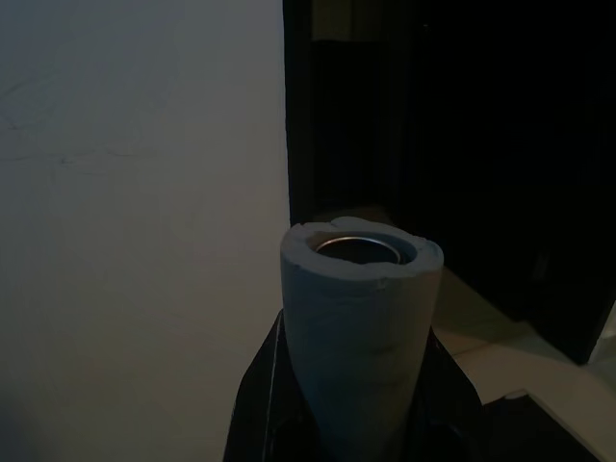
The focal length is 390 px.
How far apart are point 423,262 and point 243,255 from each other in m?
0.42

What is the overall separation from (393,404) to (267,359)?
0.079 ft

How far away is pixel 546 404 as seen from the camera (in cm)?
85.2

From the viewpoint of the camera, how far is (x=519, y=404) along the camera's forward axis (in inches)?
33.53

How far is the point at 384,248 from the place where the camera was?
7.7cm

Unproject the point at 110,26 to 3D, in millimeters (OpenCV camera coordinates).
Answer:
(-170, -172, 331)

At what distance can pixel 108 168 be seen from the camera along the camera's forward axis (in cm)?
38.1

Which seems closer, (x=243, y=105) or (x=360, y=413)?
(x=360, y=413)

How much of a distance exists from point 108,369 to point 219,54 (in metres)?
0.40

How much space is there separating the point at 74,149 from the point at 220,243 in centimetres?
17.6

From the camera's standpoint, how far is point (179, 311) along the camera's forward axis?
476 millimetres

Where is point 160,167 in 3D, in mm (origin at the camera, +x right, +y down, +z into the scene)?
(-151, -60, 397)

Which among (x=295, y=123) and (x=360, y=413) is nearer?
(x=360, y=413)

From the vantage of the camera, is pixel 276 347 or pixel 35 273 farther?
pixel 35 273

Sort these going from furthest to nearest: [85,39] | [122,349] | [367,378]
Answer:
[122,349] → [85,39] → [367,378]

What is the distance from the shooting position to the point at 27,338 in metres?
0.43

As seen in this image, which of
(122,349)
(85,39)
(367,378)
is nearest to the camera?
(367,378)

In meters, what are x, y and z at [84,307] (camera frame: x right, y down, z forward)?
(-0.252, 0.091, 0.433)

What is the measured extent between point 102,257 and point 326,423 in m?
0.42

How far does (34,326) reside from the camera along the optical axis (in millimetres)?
424

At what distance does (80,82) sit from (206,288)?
0.838 feet

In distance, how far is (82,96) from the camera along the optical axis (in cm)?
34.7

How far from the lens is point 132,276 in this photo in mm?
436
